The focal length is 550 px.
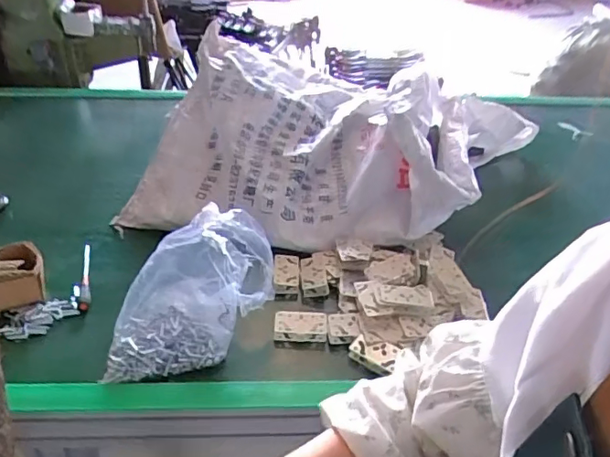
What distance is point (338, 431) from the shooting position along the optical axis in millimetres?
388

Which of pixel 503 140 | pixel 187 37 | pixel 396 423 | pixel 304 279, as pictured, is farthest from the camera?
pixel 187 37

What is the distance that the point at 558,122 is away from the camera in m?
1.428

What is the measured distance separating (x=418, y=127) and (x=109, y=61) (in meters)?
1.402

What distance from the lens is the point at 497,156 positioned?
4.366ft

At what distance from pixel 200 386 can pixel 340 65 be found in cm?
168.6

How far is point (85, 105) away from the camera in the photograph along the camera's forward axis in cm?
169.6

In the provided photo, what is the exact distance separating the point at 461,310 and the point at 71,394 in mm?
576

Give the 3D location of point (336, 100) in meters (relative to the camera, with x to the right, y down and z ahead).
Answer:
(0.070, -0.289, 1.228)

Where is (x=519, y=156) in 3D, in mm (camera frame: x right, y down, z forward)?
(521, -175, 1331)

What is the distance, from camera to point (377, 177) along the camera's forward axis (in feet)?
3.371

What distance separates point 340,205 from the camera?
0.994 metres

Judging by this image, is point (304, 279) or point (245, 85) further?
point (245, 85)

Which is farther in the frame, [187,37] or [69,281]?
[187,37]

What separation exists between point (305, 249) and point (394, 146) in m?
0.269

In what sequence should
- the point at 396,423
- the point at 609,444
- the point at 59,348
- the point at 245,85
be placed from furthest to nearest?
1. the point at 245,85
2. the point at 59,348
3. the point at 396,423
4. the point at 609,444

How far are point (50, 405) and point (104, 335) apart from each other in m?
0.122

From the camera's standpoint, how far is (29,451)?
29.35 inches

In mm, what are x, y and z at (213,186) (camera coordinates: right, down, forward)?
(-170, -78, 1019)

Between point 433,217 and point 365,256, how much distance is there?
177 millimetres

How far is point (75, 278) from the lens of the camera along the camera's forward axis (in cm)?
92.0

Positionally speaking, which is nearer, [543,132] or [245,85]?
[245,85]

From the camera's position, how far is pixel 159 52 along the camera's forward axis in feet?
7.463
